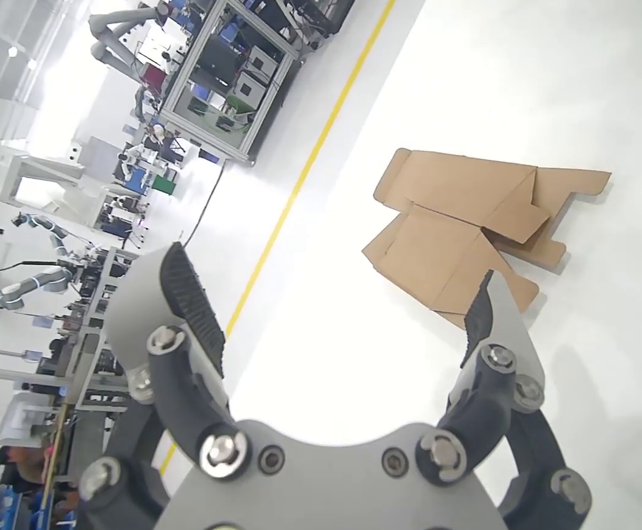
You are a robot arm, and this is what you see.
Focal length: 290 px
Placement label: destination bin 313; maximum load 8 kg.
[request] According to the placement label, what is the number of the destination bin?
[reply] The destination bin is number 313.
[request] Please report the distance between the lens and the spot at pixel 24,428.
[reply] 2.88 m
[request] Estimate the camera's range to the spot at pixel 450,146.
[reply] 0.32 m
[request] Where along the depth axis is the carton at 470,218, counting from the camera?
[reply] 0.24 m
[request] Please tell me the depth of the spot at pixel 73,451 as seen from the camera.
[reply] 2.96 m
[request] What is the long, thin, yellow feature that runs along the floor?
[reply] A floor marking line
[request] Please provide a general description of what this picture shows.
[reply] A two-fingered robotic gripper is seen over a glossy white floor on which a piece of folded brown cardboard lies, with a cluttered workshop containing robotic arms and equipment in the background.
